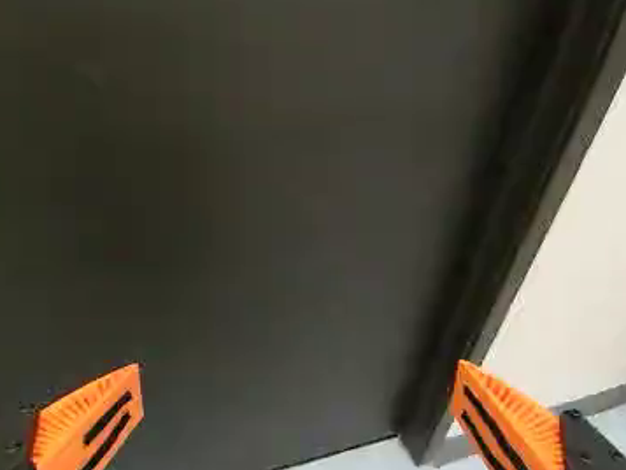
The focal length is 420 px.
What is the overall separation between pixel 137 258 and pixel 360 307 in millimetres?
347

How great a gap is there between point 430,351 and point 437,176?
38.1cm

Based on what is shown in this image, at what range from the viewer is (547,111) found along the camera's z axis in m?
0.513

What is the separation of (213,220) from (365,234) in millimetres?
210

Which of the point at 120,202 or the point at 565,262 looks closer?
the point at 120,202

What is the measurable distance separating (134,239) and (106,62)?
0.183 m

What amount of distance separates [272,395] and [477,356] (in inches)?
14.01

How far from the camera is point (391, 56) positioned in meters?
0.461

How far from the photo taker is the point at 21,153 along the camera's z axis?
1.287ft

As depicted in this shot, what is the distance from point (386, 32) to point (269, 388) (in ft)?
1.804

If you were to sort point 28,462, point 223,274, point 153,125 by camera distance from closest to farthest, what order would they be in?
point 28,462, point 153,125, point 223,274

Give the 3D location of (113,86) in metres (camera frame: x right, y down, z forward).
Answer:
(-0.185, -0.136, 0.390)

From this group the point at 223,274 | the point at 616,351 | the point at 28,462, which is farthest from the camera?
the point at 616,351

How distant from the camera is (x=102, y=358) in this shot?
21.30 inches

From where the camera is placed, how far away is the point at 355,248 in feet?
1.931

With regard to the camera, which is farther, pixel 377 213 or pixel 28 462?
pixel 377 213

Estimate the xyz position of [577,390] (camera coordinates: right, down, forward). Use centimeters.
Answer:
(57.4, 34.0, 91.3)

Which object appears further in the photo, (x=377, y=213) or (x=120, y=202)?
(x=377, y=213)

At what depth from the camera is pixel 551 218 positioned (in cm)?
56.0

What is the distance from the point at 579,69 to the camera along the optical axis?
0.476 metres

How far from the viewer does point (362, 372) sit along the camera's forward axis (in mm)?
767

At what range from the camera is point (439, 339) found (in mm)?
774

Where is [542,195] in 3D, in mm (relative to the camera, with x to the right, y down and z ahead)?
(279, -46, 538)
